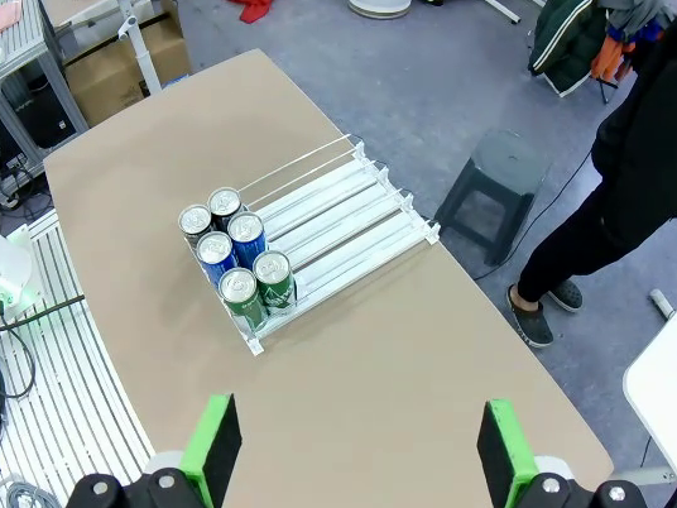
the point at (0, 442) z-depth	72.0 centimetres.
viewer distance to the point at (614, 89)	222.8 centimetres.
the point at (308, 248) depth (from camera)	78.4 centimetres.
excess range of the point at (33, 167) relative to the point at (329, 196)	94.4 centimetres.
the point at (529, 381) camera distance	67.6 centimetres.
